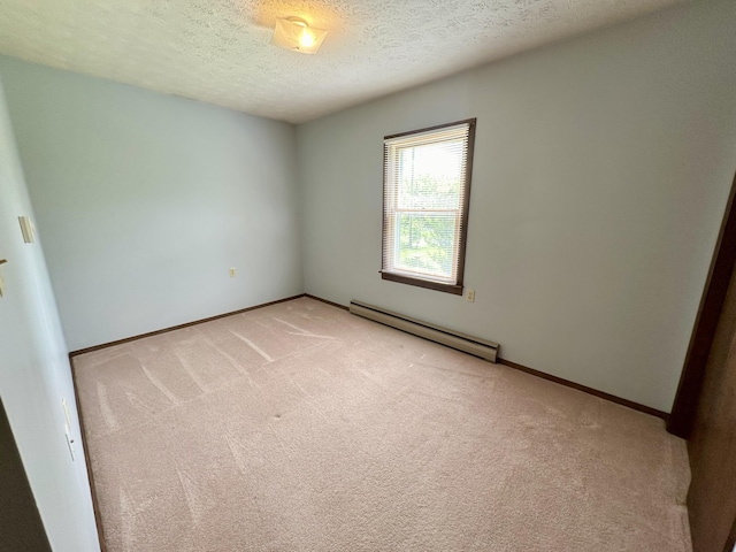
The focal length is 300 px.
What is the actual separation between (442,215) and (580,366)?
1615 mm

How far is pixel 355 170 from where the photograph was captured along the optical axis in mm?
3424

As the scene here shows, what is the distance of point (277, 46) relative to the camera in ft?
6.70

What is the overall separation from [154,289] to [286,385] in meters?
1.95

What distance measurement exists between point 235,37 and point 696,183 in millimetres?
2891

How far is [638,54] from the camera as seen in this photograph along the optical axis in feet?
5.72

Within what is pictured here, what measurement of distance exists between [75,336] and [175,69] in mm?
2471

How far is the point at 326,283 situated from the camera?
414cm

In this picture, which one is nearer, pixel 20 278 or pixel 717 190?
pixel 20 278

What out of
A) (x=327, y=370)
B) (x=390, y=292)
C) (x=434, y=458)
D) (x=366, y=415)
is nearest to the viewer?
(x=434, y=458)

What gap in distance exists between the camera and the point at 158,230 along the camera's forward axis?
3.05 m

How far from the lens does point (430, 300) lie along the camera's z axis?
2994 millimetres

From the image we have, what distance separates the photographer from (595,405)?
2035 mm

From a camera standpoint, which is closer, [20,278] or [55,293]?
[20,278]

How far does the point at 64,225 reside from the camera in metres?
2.54

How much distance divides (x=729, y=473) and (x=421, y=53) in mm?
2676

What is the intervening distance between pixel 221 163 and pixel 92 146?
1.08 m

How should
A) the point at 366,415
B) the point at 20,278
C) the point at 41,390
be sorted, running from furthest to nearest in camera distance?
the point at 366,415
the point at 20,278
the point at 41,390

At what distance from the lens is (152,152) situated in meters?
2.90

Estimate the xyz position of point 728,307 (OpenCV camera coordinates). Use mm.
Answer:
(1823, 160, 1512)

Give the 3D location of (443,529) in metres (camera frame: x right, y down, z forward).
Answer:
(0.32, 1.07, 1.26)

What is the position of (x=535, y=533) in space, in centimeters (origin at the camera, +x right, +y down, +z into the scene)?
(70, 107, 124)

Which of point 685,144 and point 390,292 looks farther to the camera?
point 390,292
